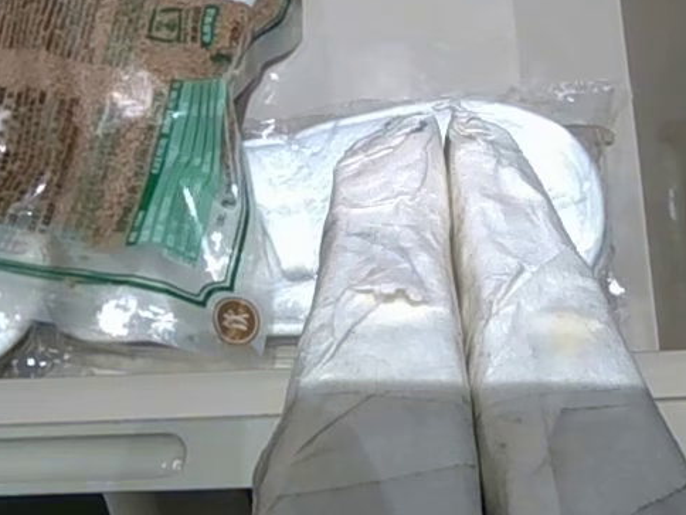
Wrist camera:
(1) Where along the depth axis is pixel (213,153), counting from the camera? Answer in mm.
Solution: 438 millimeters.
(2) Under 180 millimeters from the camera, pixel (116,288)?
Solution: No.
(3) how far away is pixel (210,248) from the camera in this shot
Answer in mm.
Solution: 428 millimeters.
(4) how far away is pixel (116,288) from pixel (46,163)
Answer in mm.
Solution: 73 millimeters.
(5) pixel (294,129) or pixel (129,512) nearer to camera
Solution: Pixel (294,129).
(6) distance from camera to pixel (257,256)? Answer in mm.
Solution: 436 millimeters.
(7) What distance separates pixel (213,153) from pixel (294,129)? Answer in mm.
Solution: 51 millimeters.
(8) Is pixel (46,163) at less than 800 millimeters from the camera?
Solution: Yes.
